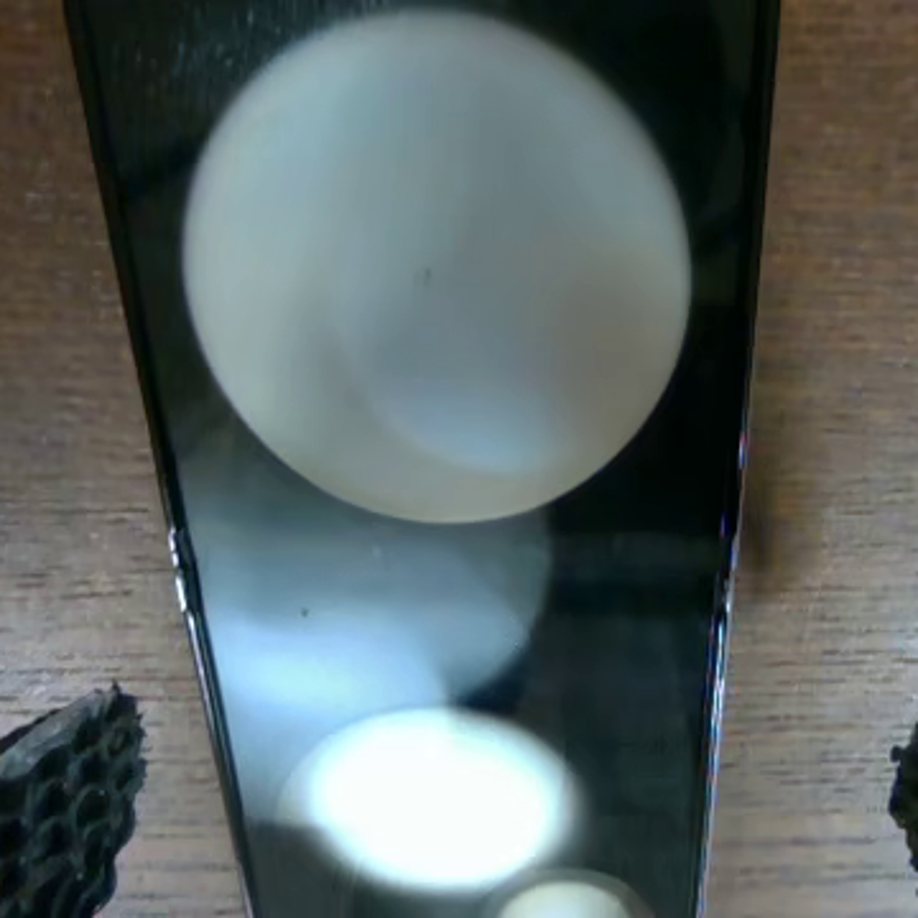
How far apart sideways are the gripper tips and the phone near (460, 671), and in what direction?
Left: 1.0 cm.
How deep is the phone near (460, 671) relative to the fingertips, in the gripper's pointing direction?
Roughly 1.8 cm.
